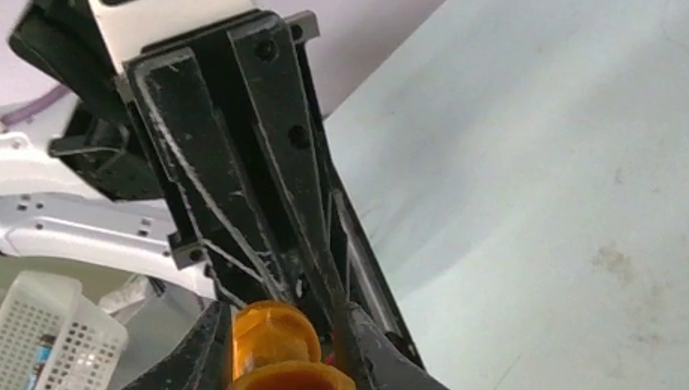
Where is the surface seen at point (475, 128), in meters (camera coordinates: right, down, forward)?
(0.120, -0.061, 0.622)

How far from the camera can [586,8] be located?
0.60 metres

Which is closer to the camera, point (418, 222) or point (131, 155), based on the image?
point (131, 155)

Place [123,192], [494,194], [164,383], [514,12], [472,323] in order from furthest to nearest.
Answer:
1. [514,12]
2. [494,194]
3. [472,323]
4. [123,192]
5. [164,383]

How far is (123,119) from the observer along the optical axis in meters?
0.34

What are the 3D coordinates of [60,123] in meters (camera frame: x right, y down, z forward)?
(-0.176, -0.044, 0.389)

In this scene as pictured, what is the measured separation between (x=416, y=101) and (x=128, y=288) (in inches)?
20.03

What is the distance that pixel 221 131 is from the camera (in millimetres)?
227

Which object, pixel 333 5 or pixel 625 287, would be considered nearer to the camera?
pixel 625 287

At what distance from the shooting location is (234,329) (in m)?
0.13

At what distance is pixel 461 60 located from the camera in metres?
0.68

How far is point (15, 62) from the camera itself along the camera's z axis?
0.70 meters

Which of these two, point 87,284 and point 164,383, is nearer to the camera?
point 164,383

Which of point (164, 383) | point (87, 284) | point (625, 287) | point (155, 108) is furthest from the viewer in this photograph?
point (87, 284)

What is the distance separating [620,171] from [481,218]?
0.12m

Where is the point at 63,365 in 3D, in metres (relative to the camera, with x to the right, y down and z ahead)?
(-0.360, 0.218, 0.787)

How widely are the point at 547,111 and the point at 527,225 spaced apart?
109mm

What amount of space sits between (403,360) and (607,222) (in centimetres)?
42.1

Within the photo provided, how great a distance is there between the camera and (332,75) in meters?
0.82

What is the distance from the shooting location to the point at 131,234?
0.52 m

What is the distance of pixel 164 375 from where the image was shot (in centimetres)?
9.5

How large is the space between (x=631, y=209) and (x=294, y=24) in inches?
13.05

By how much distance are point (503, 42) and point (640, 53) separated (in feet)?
0.47
